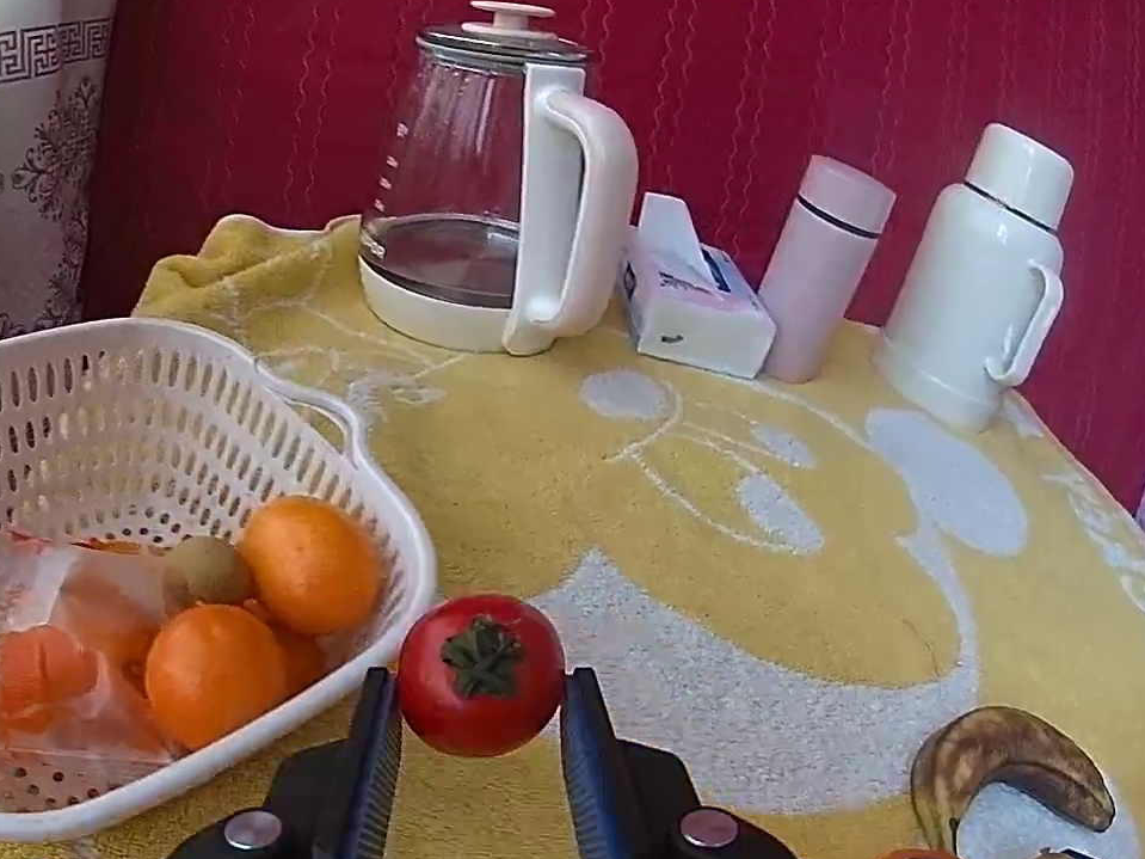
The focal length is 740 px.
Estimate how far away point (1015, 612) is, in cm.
32.8
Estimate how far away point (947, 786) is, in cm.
21.4
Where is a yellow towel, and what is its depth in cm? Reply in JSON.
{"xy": [790, 580], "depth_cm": 31.9}
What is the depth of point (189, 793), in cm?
19.0
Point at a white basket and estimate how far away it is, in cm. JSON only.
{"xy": [140, 429], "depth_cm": 25.9}
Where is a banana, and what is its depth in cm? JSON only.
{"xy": [983, 747], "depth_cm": 22.2}
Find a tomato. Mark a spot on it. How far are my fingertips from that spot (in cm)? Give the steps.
Where the fingertips would meet: at (473, 699), depth ≈ 13.1 cm
Tomato: at (479, 672), depth ≈ 10.8 cm
Forward = object depth - fingertip depth = 10.8 - 13.1 = -2.3 cm
Right of the fingertips ≈ 0.1 cm
Down from the fingertips ≈ -1.0 cm
Distance = sqrt(forward^2 + right^2 + down^2) = sqrt((-2.3)^2 + 0.1^2 + (-1.0)^2) = 2.5 cm
